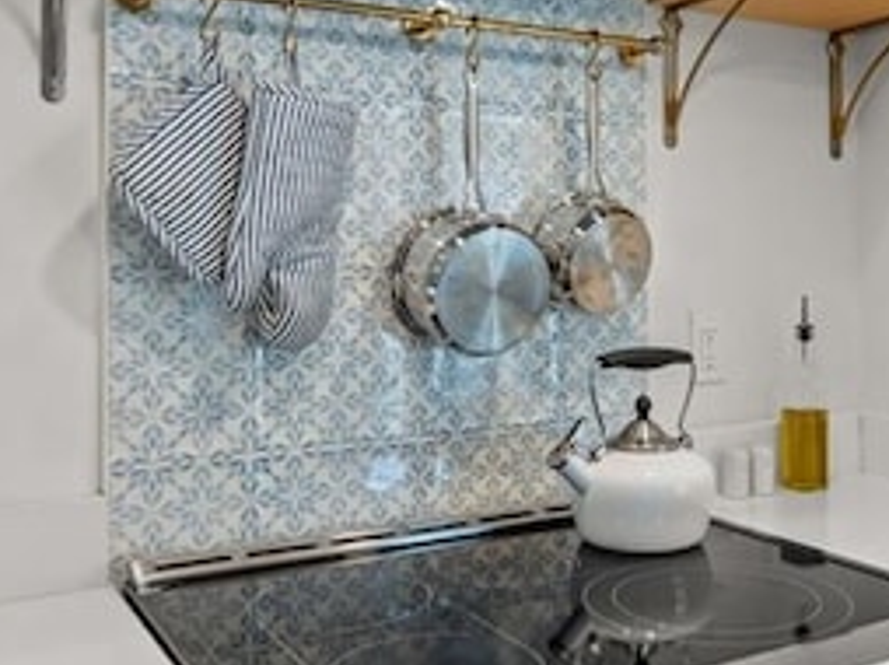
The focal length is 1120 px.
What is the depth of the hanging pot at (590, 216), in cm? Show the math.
Edge pixels: (583, 53), (641, 294)
Actual size: about 34.7 cm
Size in the image = sqrt((641 - 583)^2 + (294 - 53)^2) = 248 px
Depth = focal length * actual size / size in the image = 1120 * 34.7 / 248 = 156.7 cm
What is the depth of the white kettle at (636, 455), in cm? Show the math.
Edge pixels: (632, 346), (632, 555)
Actual size: about 25.8 cm
Size in the image = 555 - 346 = 209 px
Depth = focal length * actual size / size in the image = 1120 * 25.8 / 209 = 138.3 cm
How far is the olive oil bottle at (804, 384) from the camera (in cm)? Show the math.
Edge pixels: (804, 296), (802, 493)
Actual size: about 30.9 cm
Size in the image = sqrt((804 - 802)^2 + (493 - 296)^2) = 197 px
Depth = focal length * actual size / size in the image = 1120 * 30.9 / 197 = 175.7 cm
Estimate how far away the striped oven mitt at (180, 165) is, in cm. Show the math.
Edge pixels: (223, 74), (184, 276)
Actual size: about 22.5 cm
Size in the image = sqrt((223 - 184)^2 + (276 - 74)^2) = 206 px
Depth = focal length * actual size / size in the image = 1120 * 22.5 / 206 = 122.3 cm
